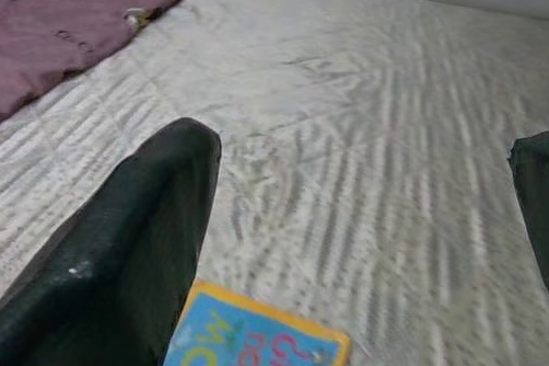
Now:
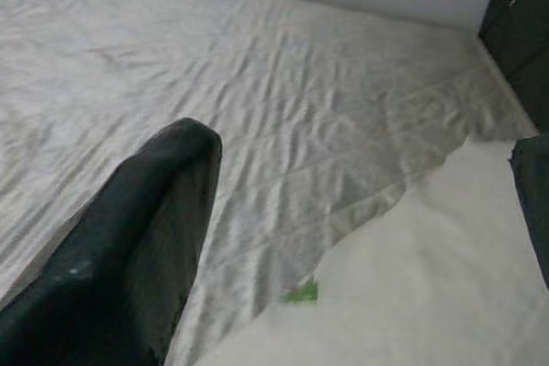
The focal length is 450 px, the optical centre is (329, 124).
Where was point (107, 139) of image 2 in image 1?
[350, 150]
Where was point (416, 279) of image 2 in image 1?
out of view
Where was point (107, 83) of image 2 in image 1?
[321, 94]
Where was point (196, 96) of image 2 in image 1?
[402, 106]
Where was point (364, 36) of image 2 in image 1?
[521, 40]
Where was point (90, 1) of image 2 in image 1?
[267, 14]
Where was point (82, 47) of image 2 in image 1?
[283, 59]
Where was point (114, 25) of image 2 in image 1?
[298, 37]
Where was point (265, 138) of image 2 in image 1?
[481, 147]
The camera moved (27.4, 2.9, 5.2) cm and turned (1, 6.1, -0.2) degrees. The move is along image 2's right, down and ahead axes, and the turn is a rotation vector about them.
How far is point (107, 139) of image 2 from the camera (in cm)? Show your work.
Same point in image 1: (350, 150)
Lens distortion: small
With the camera's turn undone = (350, 150) rotated by (-1, -6.1, 0.2) degrees = (302, 158)
Disparity in x = 302 - 107 = 195 px
Pixels from centre = 302 - 329 = -27 px
Depth = (focal length * move right - pixels from centre * move ahead) / disparity = (450 * 27.4 - (-27) * 5.2) / 195 = (12330 - (-140.4)) / 195 = 12470.4 / 195 = 64.0 cm
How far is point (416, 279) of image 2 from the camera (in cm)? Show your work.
Same point in image 1: out of view, so can't triangulate
Estimated depth ~ 37.2 cm
